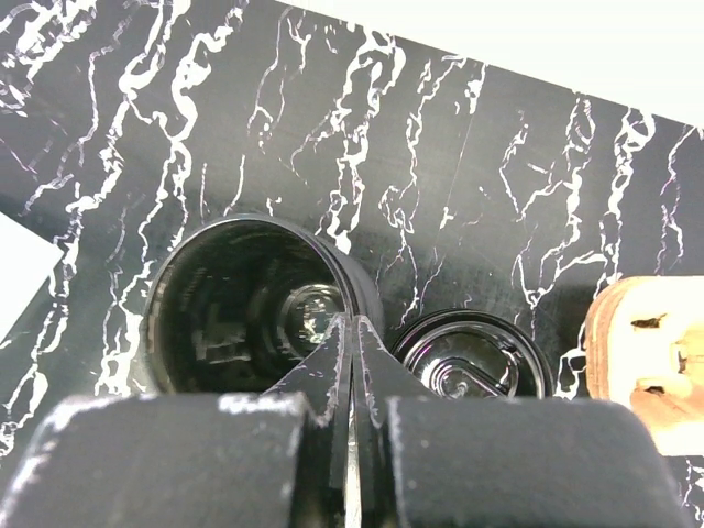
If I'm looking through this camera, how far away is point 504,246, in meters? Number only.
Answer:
0.329
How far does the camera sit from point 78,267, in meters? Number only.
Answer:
0.317
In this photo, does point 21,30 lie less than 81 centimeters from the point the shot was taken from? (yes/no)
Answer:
yes
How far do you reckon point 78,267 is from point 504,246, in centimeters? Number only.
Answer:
32.0
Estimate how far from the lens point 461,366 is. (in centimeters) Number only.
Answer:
24.3
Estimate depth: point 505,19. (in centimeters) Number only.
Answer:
33.9
